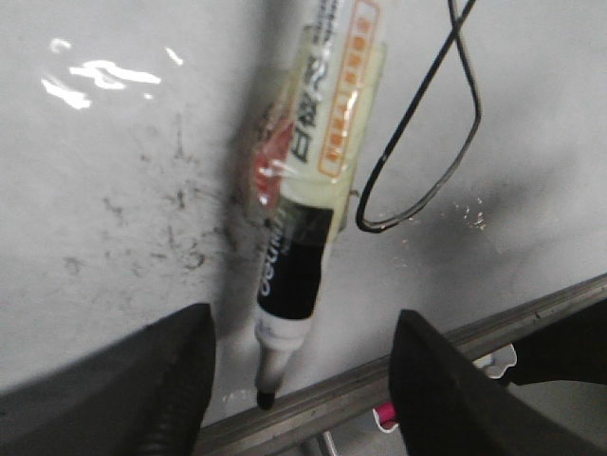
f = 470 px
* **the marker at pixel column 340, row 59 depth (from camera):** 93 millimetres
* **Fingers up or down in cam image for the marker at pixel column 340, row 59:** up
* **TCP lateral offset to the marker at pixel column 340, row 59:** 8 millimetres to the right
